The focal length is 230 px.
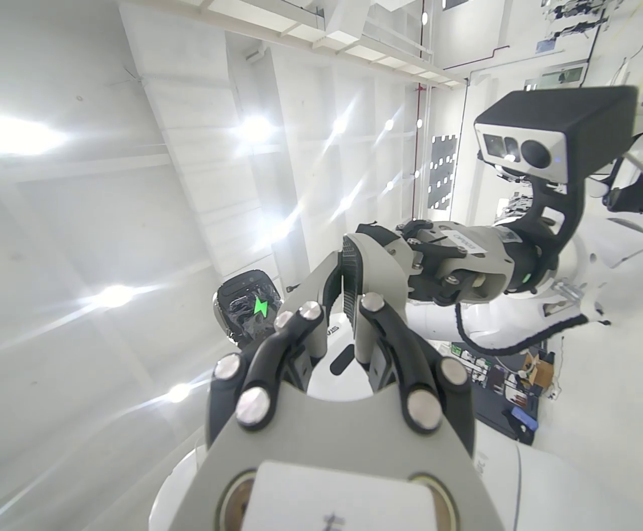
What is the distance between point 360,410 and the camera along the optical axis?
0.202ft

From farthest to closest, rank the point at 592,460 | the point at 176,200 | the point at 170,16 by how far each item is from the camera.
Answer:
the point at 176,200
the point at 170,16
the point at 592,460

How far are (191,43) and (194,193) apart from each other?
1.291 m

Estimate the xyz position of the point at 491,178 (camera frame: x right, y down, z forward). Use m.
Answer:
(3.650, -1.696, 5.407)

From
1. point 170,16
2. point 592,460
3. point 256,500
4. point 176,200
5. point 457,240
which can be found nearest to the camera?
point 256,500

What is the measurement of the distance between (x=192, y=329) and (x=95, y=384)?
896 millimetres

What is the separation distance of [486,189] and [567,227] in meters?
6.550

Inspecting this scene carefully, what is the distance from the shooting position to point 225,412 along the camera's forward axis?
64 millimetres

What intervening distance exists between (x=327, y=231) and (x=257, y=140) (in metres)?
1.959

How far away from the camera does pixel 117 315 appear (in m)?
2.201

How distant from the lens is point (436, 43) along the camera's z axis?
4955 millimetres

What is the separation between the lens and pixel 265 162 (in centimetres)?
307.9

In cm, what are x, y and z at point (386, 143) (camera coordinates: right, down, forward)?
(101.4, -234.6, 499.7)

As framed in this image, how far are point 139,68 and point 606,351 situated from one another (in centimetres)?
458.6

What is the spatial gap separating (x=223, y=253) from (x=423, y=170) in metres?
5.674

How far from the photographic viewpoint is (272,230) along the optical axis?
3250 mm

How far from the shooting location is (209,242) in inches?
97.79

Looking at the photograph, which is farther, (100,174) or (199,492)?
(100,174)

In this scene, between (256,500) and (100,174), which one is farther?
(100,174)

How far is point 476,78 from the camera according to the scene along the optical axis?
183.13 inches

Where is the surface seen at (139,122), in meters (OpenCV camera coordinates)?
(-1.860, -1.158, 2.070)

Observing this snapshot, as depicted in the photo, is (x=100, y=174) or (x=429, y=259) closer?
(x=429, y=259)

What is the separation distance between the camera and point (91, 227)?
1978 mm
